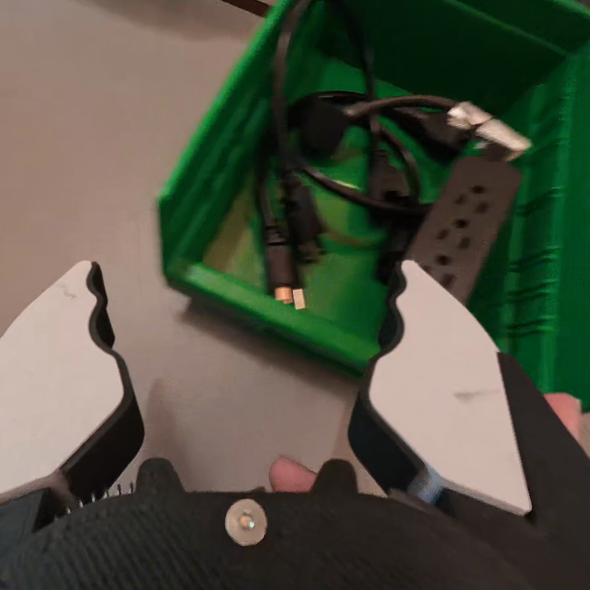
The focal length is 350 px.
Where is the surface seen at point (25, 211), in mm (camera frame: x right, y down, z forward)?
(-192, -60, 222)

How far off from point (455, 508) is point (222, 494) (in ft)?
0.121

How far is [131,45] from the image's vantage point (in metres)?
0.284

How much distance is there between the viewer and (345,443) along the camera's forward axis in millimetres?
241

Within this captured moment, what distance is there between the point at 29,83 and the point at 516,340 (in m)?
0.394

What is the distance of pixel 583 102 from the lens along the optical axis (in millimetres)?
265

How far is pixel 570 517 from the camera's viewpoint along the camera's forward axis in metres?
0.063

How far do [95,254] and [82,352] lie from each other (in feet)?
0.594

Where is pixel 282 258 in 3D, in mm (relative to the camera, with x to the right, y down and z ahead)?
(-11, -26, 239)

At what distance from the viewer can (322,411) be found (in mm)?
242

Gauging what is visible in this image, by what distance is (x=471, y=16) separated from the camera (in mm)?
286

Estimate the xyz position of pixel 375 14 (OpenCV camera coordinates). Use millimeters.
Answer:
(65, -239, 299)

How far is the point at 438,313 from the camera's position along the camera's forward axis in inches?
4.03

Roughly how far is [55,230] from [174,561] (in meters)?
0.249

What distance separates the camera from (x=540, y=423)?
0.077 metres

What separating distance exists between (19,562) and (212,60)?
1.193ft

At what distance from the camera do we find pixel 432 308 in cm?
10.4

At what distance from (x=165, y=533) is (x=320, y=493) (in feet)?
0.075
